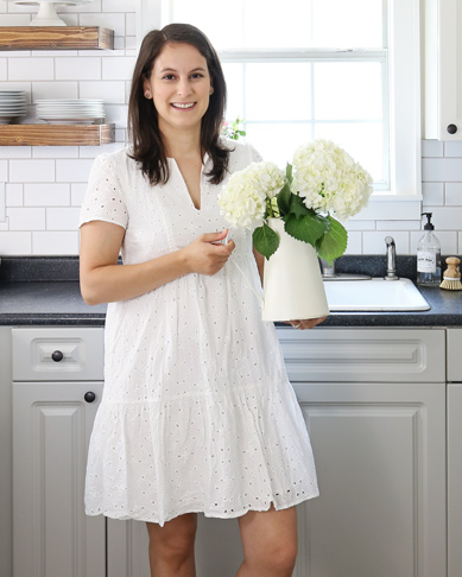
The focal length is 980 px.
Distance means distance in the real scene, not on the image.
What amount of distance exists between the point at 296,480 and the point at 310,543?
594mm

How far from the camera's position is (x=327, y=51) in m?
3.50

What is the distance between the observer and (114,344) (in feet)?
7.59

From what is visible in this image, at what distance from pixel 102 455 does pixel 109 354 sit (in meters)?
0.24

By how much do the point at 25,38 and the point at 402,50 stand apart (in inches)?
49.7

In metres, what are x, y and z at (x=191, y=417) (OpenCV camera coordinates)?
(-0.09, 0.30, 2.29)

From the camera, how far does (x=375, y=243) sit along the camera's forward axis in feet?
11.3

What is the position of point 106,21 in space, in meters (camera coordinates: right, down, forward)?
(-0.43, -0.92, 3.43)

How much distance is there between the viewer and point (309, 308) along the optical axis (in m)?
2.19

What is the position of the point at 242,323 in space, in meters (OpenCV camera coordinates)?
(0.03, 0.08, 2.30)

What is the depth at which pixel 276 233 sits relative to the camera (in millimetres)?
2150

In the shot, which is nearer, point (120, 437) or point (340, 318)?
point (120, 437)

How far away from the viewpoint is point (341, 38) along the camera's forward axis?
11.5 feet

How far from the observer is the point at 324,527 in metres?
2.84

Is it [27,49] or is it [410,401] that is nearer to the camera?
[410,401]

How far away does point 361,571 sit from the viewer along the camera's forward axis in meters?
2.85

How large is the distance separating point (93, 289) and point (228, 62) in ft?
5.11

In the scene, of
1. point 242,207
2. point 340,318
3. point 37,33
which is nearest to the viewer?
point 242,207

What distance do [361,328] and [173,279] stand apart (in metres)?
0.73

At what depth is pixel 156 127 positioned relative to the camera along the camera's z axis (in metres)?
2.31

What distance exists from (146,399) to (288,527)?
46cm

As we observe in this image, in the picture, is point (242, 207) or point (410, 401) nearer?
point (242, 207)

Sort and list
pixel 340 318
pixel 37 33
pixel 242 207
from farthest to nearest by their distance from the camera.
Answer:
pixel 37 33, pixel 340 318, pixel 242 207
